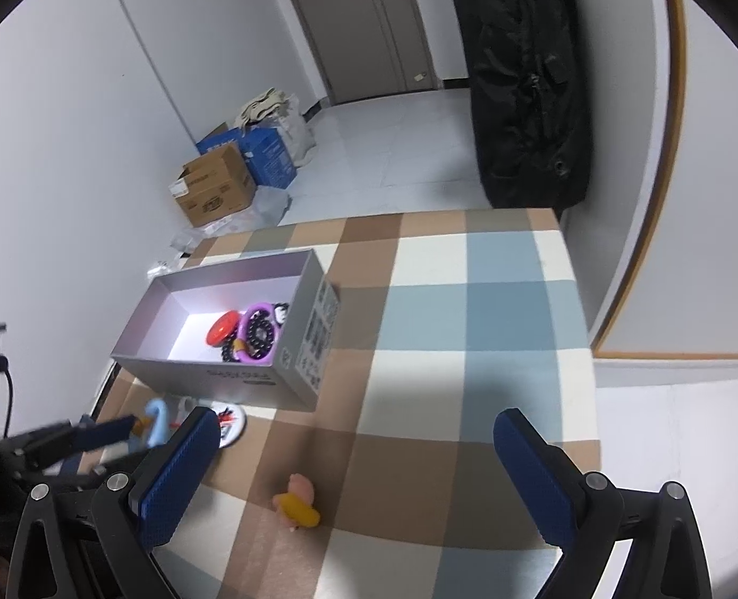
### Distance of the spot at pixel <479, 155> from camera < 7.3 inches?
nope

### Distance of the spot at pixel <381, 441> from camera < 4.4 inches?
nope

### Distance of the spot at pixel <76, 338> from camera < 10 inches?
nope

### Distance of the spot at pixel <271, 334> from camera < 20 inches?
yep

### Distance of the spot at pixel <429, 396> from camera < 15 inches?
yep

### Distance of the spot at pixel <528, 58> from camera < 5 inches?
nope

